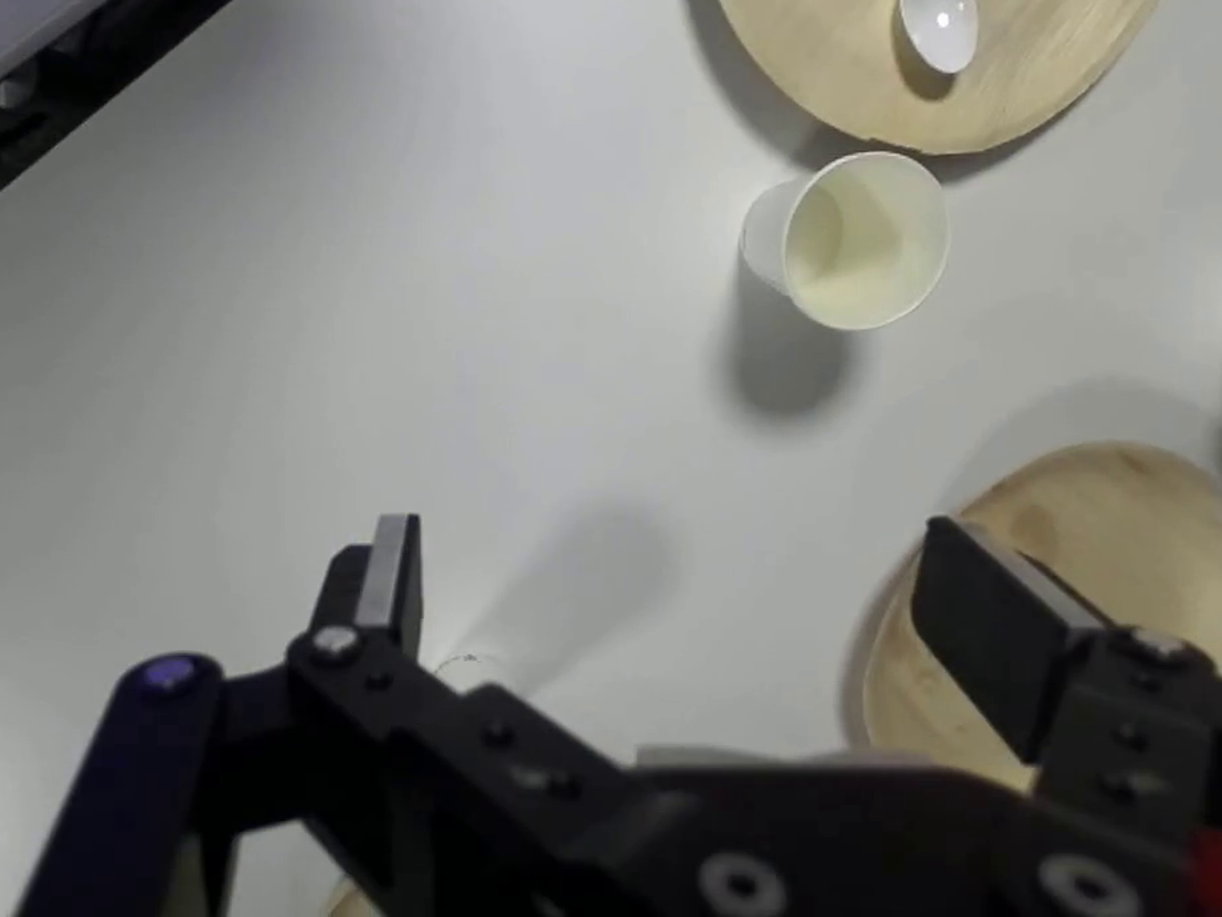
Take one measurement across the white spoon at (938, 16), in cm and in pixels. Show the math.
Real size: about 3.9 cm
Edges: (900, 16), (977, 16)
Size in pixels = 977 - 900 = 77 px
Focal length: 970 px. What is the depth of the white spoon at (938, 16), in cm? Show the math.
Distance from the camera = focal length * real size / size in pixels = 970 * 3.9 / 77 = 49.1 cm
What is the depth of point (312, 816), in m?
0.116
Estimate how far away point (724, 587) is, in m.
0.564
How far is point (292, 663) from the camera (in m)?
0.111
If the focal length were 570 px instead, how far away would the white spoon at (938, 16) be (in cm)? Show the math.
Distance from the camera = focal length * real size / size in pixels = 570 * 3.9 / 77 = 28.9 cm
